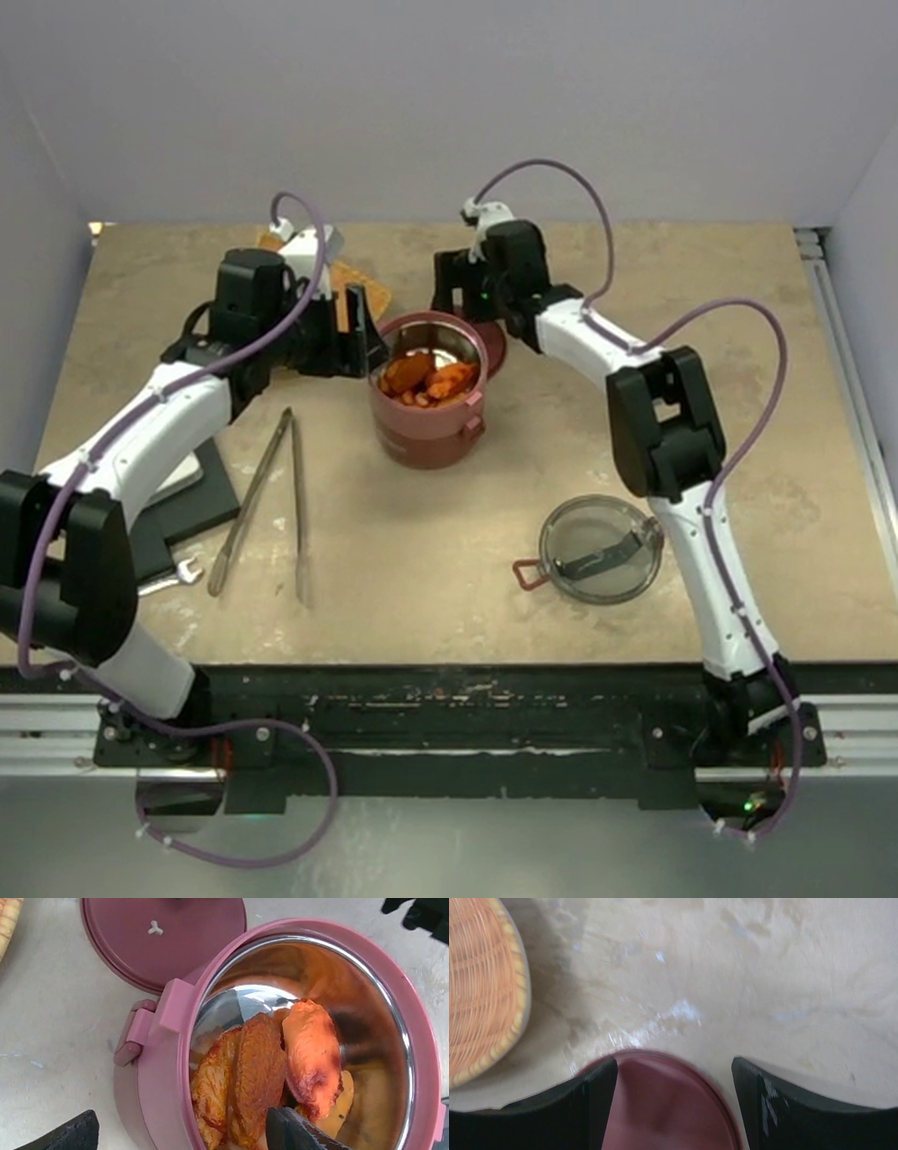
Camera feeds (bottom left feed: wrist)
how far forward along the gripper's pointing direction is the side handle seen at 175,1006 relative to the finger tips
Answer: about 3.1 cm
